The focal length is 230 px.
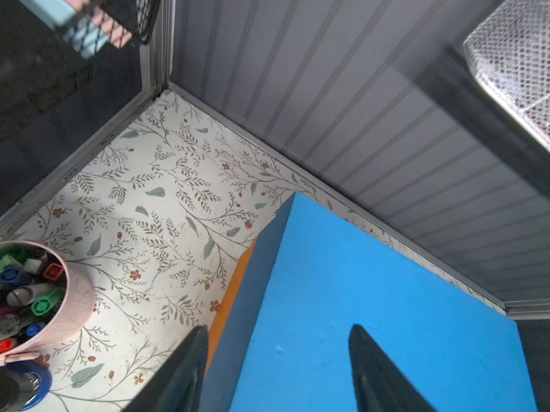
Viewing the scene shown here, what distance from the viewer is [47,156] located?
368 millimetres

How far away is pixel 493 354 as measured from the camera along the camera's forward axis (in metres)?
0.251

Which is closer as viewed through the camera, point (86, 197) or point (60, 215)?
point (60, 215)

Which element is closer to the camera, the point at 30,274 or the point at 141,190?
the point at 30,274

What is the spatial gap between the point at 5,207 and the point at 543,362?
49.26 inches

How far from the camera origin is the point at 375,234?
597mm

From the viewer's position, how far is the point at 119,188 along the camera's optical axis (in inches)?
15.16

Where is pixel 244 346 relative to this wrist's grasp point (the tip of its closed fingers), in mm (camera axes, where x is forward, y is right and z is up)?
(69, -22, -43)

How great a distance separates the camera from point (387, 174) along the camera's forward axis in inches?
21.01

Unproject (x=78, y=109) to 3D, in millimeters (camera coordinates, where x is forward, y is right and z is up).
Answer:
(379, -322, 148)

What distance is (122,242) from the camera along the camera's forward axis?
0.357 meters

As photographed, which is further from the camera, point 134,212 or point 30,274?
point 134,212

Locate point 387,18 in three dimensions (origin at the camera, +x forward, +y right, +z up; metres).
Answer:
(0.333, 0.162, 0.254)

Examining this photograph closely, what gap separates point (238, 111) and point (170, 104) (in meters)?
0.145

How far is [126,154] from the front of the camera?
1.347 ft

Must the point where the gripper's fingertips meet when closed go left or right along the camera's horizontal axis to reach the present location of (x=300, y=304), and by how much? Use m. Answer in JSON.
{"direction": "right", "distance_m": 0.020}

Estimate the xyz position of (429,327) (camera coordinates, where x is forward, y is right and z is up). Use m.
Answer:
(0.228, 0.154, -0.113)

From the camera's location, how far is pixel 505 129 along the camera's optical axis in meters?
0.387

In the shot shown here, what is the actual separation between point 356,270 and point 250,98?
0.421 meters

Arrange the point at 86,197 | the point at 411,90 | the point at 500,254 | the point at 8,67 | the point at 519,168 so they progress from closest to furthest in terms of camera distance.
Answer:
the point at 8,67 < the point at 86,197 < the point at 411,90 < the point at 519,168 < the point at 500,254

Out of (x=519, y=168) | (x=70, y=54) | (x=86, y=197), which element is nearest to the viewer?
(x=70, y=54)

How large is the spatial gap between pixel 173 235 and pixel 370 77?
422 mm

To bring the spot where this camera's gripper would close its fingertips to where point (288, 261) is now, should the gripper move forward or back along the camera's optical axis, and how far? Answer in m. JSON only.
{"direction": "forward", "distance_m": 0.099}

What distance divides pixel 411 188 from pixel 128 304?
597mm

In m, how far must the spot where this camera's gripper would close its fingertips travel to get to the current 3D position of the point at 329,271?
0.122

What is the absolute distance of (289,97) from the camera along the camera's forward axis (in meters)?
0.474

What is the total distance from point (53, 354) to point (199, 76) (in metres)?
0.501
